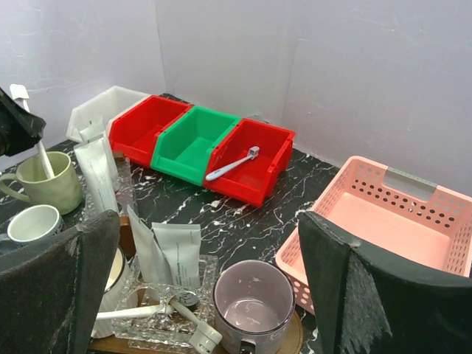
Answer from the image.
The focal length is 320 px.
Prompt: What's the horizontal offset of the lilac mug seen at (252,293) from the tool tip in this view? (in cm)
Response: right by 4.5 centimeters

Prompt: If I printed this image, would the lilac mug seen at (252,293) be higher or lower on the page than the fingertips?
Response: lower

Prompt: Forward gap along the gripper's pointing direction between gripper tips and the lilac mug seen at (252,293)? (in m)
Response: 0.068 meters

